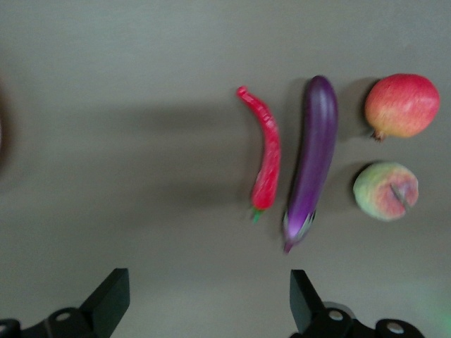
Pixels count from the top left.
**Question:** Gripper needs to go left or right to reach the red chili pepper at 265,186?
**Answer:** right

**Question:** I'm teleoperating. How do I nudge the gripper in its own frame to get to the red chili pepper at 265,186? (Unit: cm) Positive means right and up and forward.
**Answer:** [5.8, 2.7, 18.7]

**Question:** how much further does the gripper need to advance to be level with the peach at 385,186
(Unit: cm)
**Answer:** 20.5

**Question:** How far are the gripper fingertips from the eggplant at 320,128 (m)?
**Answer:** 0.235

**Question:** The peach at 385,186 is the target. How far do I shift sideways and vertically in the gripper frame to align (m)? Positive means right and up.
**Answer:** [0.223, 0.024]

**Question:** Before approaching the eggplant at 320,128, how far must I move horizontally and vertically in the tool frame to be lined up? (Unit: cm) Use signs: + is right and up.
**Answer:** [12.2, 10.0]

